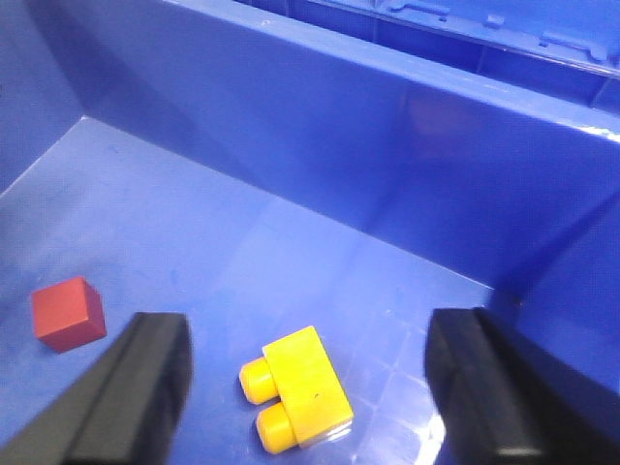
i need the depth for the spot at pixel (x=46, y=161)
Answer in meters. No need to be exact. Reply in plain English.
Estimated at 0.46 m.
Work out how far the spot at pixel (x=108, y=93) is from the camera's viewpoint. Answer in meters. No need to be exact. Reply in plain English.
About 0.44 m from the camera.
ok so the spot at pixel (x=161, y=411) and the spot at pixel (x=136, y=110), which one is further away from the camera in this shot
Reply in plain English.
The spot at pixel (x=136, y=110) is more distant.
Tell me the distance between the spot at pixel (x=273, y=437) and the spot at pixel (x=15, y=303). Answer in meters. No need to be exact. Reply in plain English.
Just about 0.23 m.
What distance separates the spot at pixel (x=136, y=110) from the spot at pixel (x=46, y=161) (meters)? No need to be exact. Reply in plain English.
0.10 m
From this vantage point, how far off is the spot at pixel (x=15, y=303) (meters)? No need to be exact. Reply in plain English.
0.38 m, roughly.
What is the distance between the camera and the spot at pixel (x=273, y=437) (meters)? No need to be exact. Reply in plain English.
0.29 m or so.
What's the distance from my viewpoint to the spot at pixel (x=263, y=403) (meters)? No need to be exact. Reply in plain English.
The depth is 0.33 m.
